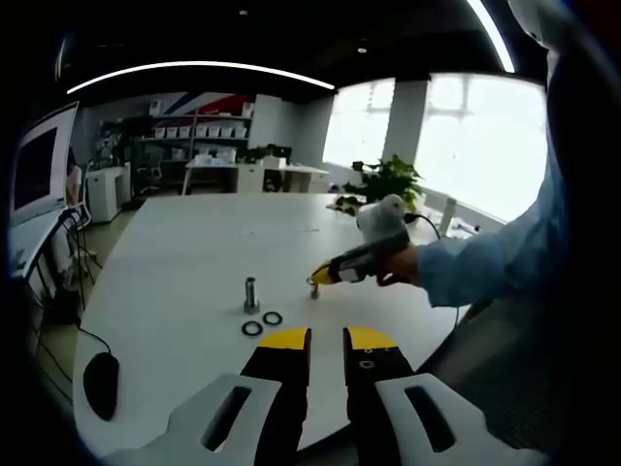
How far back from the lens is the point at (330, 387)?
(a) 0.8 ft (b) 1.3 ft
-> a
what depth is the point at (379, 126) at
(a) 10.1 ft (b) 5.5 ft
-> a
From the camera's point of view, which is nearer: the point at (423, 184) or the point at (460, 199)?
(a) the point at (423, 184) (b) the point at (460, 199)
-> b
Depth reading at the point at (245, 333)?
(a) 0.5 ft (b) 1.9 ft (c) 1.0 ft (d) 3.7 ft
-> c
